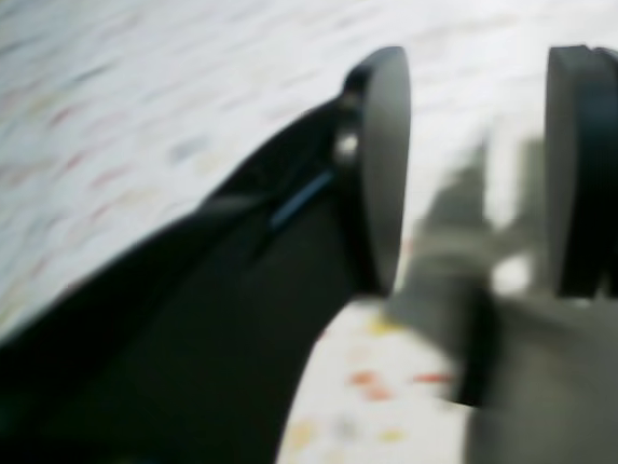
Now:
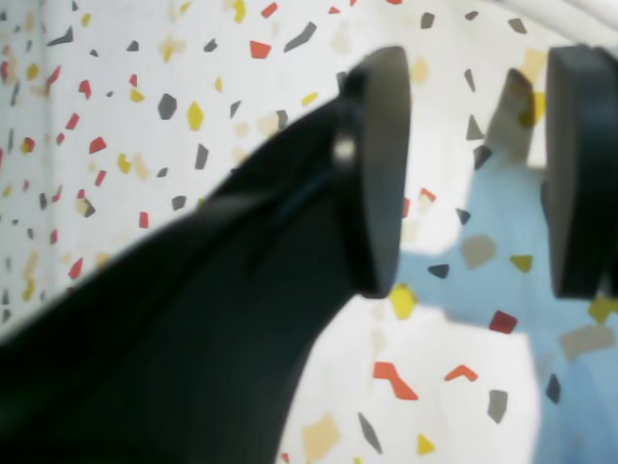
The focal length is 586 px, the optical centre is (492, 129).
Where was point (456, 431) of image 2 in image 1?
[428, 427]
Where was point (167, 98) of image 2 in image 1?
[188, 143]
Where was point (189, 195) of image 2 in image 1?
hidden
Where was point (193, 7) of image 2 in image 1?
[220, 69]
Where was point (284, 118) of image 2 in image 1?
hidden
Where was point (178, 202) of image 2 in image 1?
hidden
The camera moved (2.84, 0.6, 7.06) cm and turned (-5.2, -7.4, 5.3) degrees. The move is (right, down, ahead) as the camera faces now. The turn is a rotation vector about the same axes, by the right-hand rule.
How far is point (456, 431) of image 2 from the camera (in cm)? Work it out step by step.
Same point in image 1: (428, 427)
Lens distortion: small
Corrected for the turn = (428, 427) rotated by (5.2, 7.4, -5.3) degrees = (529, 363)
Parallax in x = 529 - 456 = 73 px
Pixels from centre = 529 - 492 = 37 px
Depth = (focal length * move right - pixels from centre * move ahead) / parallax = (586 * 2.84 - 37 * 7.06) / 73 = (1664.24 - 261.22) / 73 = 1403.02 / 73 = 19.2 cm
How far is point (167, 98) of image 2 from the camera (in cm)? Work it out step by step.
Same point in image 1: (188, 143)
Lens distortion: small
Corrected for the turn = (188, 143) rotated by (5.2, 7.4, -5.3) degrees = (278, 114)
Parallax in x = 278 - 167 = 111 px
Pixels from centre = 278 - 492 = -214 px
Depth = (focal length * move right - pixels from centre * move ahead) / parallax = (586 * 2.84 - (-214) * 7.06) / 111 = (1664.24 - (-1510.84)) / 111 = 3175.08 / 111 = 28.6 cm
